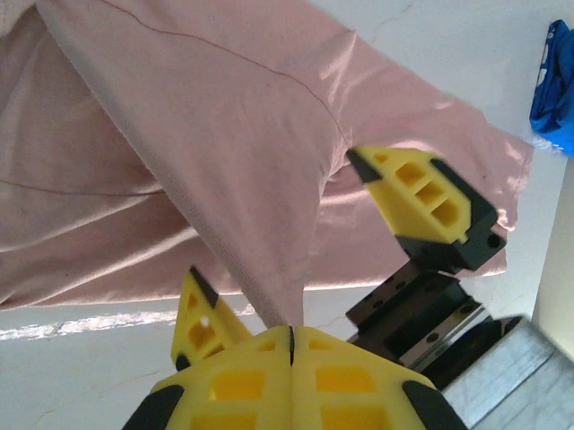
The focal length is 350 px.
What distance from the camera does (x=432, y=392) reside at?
61 mm

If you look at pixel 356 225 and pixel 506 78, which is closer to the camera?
pixel 356 225

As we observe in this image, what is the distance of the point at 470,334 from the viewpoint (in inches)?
5.62

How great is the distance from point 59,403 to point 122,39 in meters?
0.227

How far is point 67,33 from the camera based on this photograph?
0.181m

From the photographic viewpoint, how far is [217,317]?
14.8 cm

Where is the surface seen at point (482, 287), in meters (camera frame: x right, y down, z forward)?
(0.295, 0.110, 0.531)

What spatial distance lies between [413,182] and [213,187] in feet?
0.422

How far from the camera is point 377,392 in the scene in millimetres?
62

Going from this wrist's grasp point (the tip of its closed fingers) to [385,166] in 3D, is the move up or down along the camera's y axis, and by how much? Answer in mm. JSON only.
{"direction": "up", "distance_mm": 57}

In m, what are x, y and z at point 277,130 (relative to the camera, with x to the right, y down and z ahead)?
(-0.008, -0.064, 0.267)

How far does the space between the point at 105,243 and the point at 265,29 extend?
186 millimetres

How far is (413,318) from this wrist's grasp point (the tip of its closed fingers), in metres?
0.091

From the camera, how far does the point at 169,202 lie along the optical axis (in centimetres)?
23.4

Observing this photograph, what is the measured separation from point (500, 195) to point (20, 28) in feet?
1.826

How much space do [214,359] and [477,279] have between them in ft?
1.762

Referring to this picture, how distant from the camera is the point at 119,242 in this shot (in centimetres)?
21.8

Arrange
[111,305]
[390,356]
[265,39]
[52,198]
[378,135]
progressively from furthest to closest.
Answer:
[378,135] > [265,39] > [111,305] > [52,198] > [390,356]

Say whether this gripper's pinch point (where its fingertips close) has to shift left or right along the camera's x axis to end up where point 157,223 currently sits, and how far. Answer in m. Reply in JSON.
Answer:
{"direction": "left", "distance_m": 0.087}

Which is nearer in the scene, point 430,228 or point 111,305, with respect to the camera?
point 430,228

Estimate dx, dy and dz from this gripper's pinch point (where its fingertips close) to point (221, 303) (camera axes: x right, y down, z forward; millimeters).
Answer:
(-32, 6, 69)

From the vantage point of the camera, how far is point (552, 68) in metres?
0.513

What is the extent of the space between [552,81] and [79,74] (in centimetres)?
60.9

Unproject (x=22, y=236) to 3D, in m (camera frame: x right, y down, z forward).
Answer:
(-0.143, 0.012, 0.189)

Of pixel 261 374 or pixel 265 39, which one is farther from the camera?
pixel 265 39

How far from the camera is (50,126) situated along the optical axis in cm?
18.8

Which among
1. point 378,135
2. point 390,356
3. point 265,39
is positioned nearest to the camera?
point 390,356
